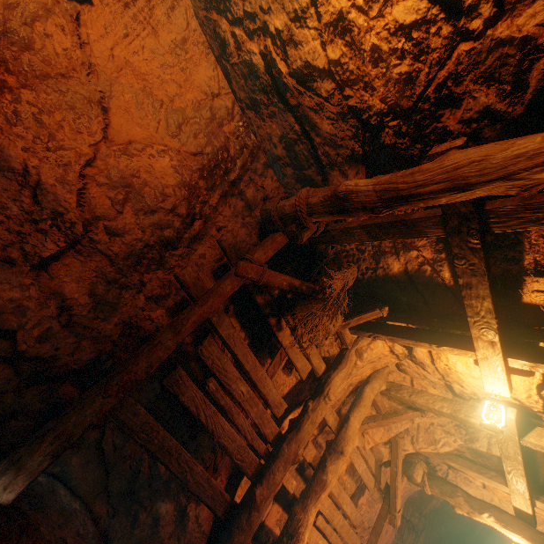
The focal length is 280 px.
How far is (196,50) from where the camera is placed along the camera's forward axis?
3.82 metres

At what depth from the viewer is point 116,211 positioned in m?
3.07

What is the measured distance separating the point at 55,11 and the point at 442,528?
14.3 metres

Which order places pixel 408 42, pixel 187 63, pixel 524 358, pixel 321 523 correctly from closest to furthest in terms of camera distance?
1. pixel 408 42
2. pixel 524 358
3. pixel 187 63
4. pixel 321 523

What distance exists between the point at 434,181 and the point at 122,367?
10.9 ft

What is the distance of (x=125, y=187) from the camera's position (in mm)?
3131

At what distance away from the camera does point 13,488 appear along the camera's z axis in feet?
6.98

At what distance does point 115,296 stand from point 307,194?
254 cm

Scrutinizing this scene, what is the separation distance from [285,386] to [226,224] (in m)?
2.79

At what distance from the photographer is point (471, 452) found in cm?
571

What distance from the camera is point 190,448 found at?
370 centimetres

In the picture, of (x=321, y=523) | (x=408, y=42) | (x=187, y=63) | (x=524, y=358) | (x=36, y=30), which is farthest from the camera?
(x=321, y=523)

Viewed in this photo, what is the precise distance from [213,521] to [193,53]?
6139mm

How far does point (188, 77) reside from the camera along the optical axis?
12.4ft

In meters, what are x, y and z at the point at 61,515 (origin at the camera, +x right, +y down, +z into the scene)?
(-1.94, 2.24, 2.60)

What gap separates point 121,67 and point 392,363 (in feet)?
21.2

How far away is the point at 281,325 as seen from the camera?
4225mm

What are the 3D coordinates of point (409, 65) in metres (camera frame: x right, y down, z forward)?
(1.24, -1.86, 2.53)

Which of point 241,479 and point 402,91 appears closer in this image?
point 402,91

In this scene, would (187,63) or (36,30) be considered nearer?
(36,30)

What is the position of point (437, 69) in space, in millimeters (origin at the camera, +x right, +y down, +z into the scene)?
(1429, -1743, 2425)

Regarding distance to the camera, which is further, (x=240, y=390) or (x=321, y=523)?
(x=321, y=523)

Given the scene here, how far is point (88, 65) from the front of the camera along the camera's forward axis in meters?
3.03
